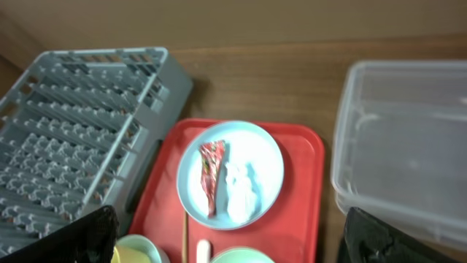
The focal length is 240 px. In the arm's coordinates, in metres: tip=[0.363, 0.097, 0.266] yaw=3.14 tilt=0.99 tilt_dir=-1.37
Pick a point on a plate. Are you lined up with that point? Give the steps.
Plate: pixel (252, 149)
Spot straight below the gripper: (292, 254)
Gap right in the image ≈ -0.047 m
Gap up in the image ≈ 0.161 m
Image right, in the arm's axes = (cos(yaw), sin(yaw)) = (cos(3.14), sin(3.14)) = (-1.000, 0.002)
Image up, in the arm's axes = (-sin(yaw), cos(yaw)) = (-0.002, -1.000)
Move = gap right * image right + gap up * image up = -0.047 * (-1.000, 0.002) + 0.161 * (-0.002, -1.000) = (0.047, -0.161) m
New position = tip + move = (0.363, 0.097) + (0.047, -0.161) = (0.410, -0.064) m
Length of the move = sqrt(0.047^2 + (-0.161)^2) = 0.168 m
Lined up (within 0.02 m)? 0.168 >= 0.02, so no
